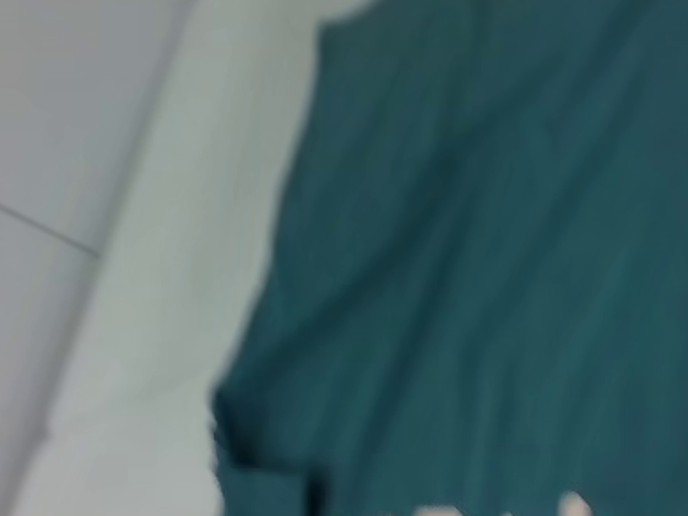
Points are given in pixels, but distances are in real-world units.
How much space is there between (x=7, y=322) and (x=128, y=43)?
0.35m

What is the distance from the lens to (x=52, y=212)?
1096 mm

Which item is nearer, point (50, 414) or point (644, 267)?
point (644, 267)

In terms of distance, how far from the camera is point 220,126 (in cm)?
98.9

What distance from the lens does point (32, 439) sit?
1018 millimetres

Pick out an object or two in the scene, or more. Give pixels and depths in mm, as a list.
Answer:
- shirt [591,239]: 479 mm

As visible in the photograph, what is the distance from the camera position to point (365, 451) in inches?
21.38

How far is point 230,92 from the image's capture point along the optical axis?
3.312 feet

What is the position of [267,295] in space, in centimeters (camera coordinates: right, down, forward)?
(-5.1, 2.5, 71.1)

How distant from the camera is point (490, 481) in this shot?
1.506 feet

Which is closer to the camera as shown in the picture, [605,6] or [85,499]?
[605,6]

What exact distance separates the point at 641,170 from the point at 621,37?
9.0 cm

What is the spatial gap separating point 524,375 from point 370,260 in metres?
0.17

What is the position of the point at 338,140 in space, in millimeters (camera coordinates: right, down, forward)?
(-4, -83, 752)

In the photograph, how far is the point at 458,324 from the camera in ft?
1.74

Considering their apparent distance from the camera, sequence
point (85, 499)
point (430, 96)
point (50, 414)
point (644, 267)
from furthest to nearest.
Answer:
point (50, 414) > point (85, 499) > point (430, 96) > point (644, 267)

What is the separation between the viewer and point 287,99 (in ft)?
2.89

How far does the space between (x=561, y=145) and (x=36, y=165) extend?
2.326 feet
